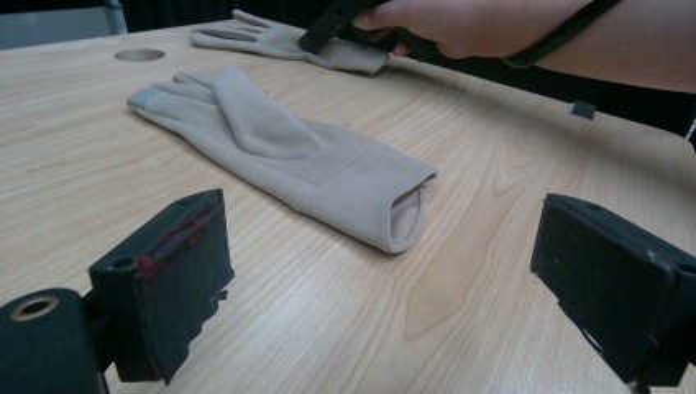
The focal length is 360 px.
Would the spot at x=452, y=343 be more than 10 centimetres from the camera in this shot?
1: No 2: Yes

2

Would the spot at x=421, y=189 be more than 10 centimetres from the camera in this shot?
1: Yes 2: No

1

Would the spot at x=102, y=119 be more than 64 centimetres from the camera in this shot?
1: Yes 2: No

2

